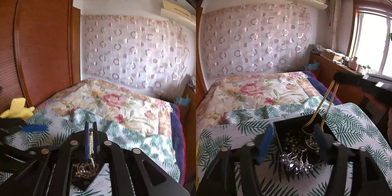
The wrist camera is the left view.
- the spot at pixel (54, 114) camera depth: 40cm
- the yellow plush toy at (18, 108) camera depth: 46cm
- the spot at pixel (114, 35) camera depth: 154cm
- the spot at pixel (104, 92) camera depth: 118cm
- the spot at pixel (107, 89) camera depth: 124cm
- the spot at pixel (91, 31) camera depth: 168cm
